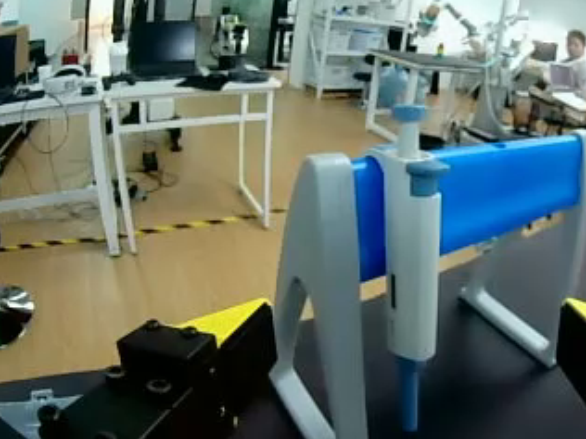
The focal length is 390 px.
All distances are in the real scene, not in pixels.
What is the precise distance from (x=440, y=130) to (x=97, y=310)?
337.4 centimetres

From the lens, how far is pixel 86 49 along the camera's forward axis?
4.549 metres

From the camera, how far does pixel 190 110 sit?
363.5cm

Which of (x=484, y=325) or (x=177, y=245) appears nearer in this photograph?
(x=484, y=325)

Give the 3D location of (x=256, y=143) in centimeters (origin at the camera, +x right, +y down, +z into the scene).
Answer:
(-29.5, -57.9, 305.6)

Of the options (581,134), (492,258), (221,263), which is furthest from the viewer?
(221,263)

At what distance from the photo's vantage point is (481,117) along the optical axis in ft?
8.899

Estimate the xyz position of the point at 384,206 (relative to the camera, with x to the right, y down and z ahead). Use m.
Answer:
(0.049, -0.007, 0.205)

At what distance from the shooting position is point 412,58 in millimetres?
2989

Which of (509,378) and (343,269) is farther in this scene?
(509,378)

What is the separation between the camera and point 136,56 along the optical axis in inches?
68.50

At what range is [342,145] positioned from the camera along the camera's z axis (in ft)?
10.192

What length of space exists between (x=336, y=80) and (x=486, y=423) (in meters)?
4.492

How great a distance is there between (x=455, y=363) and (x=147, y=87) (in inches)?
60.67

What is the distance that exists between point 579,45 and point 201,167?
2.921 m

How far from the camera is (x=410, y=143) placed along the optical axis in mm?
188

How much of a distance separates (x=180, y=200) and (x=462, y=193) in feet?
7.097

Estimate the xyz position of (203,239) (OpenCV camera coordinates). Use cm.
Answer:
(-45.4, 10.9, 194.1)

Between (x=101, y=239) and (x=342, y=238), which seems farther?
(x=101, y=239)

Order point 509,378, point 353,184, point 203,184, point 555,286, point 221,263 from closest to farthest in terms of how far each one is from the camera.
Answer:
point 353,184, point 509,378, point 555,286, point 221,263, point 203,184

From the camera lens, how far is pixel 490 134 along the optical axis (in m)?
2.600

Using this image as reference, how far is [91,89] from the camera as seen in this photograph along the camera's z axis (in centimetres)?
140.2

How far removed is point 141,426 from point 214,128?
11.175ft
